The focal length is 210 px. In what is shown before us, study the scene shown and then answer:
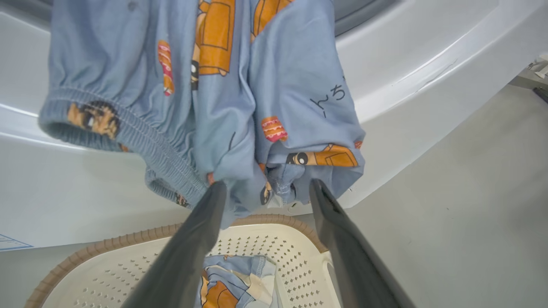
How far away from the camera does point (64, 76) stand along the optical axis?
0.082 m

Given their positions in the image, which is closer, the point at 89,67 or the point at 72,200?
the point at 89,67

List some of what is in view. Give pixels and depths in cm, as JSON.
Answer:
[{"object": "light-blue printed garment", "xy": [278, 85], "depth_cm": 11.5}]

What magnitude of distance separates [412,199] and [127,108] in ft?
1.981

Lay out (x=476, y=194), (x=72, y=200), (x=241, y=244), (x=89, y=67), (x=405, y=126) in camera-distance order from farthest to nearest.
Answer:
(x=476, y=194), (x=241, y=244), (x=405, y=126), (x=72, y=200), (x=89, y=67)

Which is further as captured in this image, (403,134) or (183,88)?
(403,134)

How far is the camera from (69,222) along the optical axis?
21.7 cm

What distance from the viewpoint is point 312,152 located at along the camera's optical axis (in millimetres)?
134

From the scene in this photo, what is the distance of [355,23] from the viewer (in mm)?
132

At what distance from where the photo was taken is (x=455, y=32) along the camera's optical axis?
152 millimetres

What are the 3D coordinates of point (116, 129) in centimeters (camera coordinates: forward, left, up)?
(9.1, 6.8, 0.9)

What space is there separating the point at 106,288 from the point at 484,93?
456 mm

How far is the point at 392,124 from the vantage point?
21.3 cm

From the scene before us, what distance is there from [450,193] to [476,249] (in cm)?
14.6

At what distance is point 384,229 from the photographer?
441mm

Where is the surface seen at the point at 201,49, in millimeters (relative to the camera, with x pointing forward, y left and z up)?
(98, 33, 47)

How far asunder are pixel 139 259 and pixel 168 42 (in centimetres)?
23.8

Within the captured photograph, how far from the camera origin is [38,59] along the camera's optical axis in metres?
0.105
